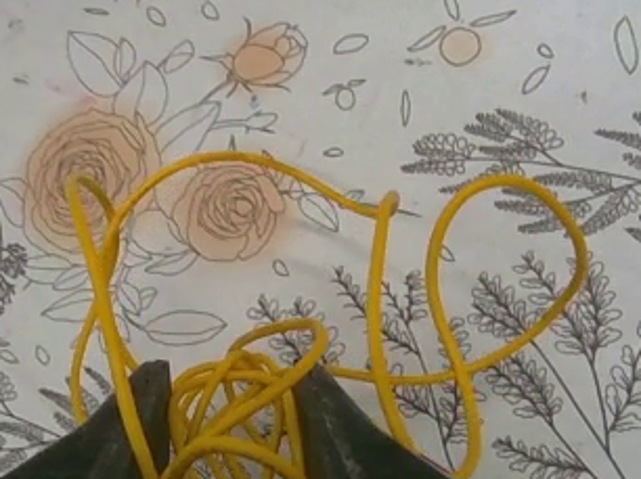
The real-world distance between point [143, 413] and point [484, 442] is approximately eight centimetres.
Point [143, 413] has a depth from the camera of eleven centimetres.
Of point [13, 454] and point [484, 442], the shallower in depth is point [484, 442].
